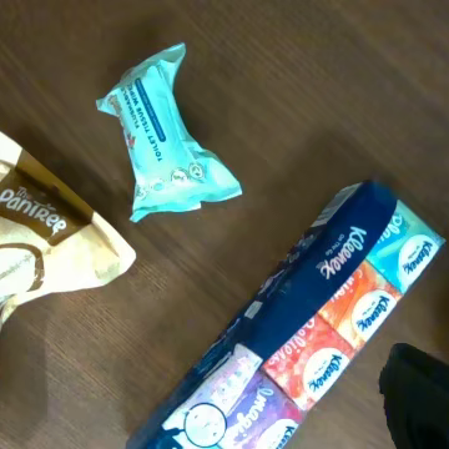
1. Would it be false to say the multicolour tissue pack at (275, 362) is to the right of the snack pouch at (41, 248) from the camera's view? Format: JSON
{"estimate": "no"}
2. Because of the snack pouch at (41, 248), which side of the frame is the safe lane, right or left? Format: JSON
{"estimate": "right"}
3. Which of the two gets the smaller horizontal pixel coordinate, the teal packet at (182, 176) or the multicolour tissue pack at (275, 362)? Format: JSON
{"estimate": "the teal packet"}
